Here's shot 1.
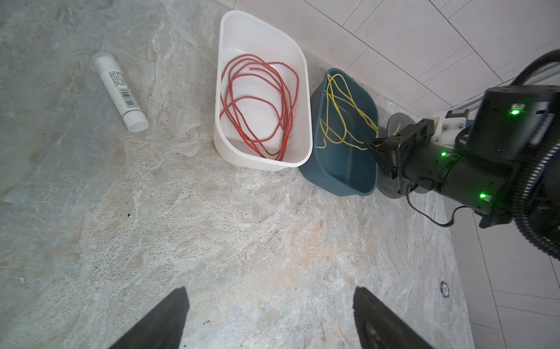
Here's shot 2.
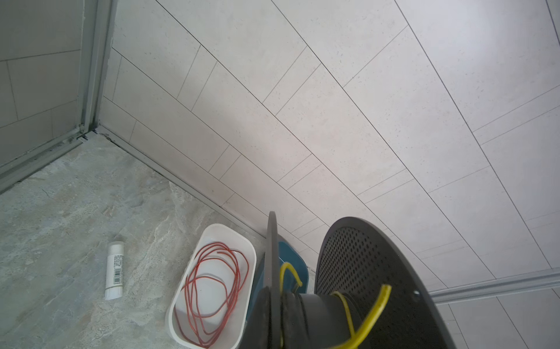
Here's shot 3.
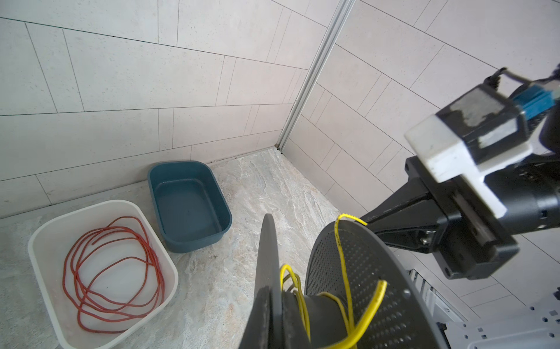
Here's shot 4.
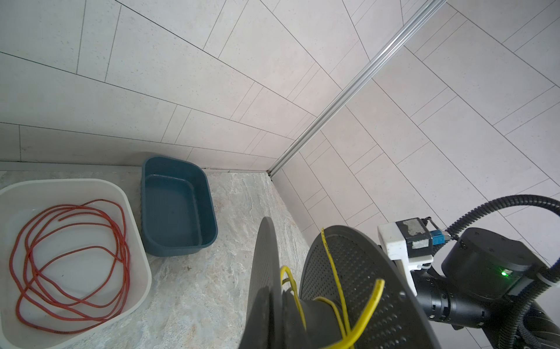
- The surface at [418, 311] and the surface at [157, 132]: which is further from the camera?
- The surface at [157, 132]
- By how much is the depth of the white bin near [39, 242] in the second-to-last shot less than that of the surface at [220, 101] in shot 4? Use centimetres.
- 18.7 centimetres
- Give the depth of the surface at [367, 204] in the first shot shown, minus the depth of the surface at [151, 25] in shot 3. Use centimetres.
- 10.4 centimetres
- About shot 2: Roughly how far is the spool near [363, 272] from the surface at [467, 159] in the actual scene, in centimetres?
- 46.7 centimetres
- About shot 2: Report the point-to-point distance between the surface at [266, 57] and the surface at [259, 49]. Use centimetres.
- 1.9 centimetres
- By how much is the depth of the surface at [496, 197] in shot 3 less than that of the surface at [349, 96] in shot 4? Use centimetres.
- 62.8 centimetres
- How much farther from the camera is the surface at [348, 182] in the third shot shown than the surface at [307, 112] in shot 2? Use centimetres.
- 40.0 centimetres
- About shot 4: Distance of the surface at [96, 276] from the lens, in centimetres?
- 34.4 centimetres
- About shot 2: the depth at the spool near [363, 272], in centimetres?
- 12.9 centimetres
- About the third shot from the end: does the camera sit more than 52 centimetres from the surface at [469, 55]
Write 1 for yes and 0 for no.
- 0
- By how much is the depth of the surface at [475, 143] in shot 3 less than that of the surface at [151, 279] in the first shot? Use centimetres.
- 13.6 centimetres
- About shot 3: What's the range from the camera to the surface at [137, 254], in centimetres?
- 42.5 centimetres
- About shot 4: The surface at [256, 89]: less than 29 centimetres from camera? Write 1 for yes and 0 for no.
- 0
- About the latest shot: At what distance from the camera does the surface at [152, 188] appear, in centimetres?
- 51.0 centimetres
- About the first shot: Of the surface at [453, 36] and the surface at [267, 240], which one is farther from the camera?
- The surface at [453, 36]
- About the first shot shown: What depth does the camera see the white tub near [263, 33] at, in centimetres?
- 35.2 centimetres
